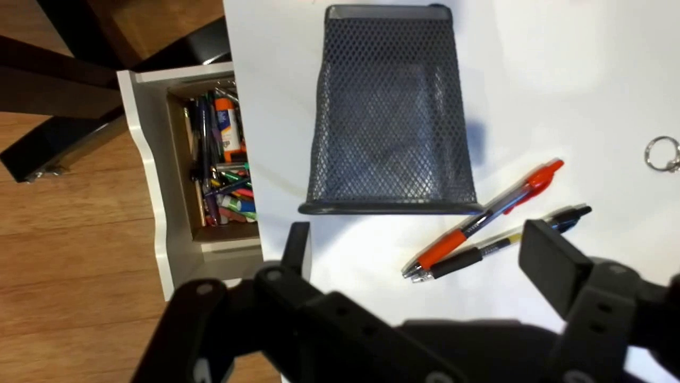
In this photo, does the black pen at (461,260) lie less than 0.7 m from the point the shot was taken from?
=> yes
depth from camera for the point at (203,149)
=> about 0.629 m
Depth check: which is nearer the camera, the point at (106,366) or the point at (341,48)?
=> the point at (341,48)
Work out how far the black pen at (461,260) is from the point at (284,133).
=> about 0.161 m
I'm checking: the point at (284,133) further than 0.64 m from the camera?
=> no
